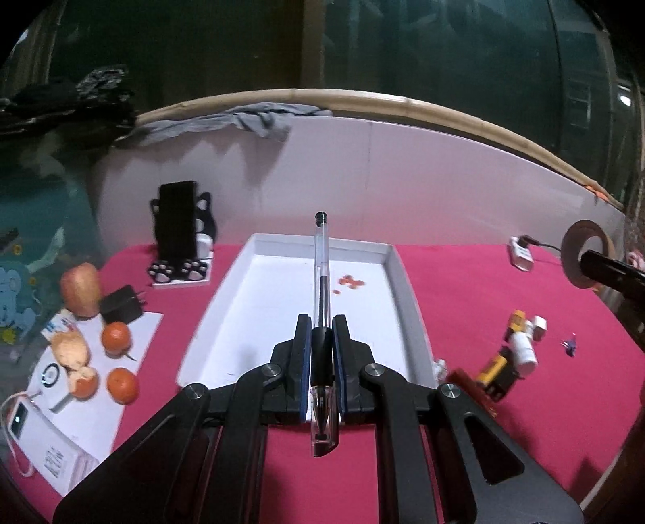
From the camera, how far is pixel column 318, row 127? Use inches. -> 14.8 inches
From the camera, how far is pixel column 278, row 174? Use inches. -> 16.3 inches
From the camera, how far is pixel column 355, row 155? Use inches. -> 16.1 inches
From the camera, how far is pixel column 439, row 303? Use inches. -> 14.1 inches
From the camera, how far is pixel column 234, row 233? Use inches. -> 18.1 inches
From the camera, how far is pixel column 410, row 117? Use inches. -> 16.0 inches
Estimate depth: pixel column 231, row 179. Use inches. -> 16.0 inches
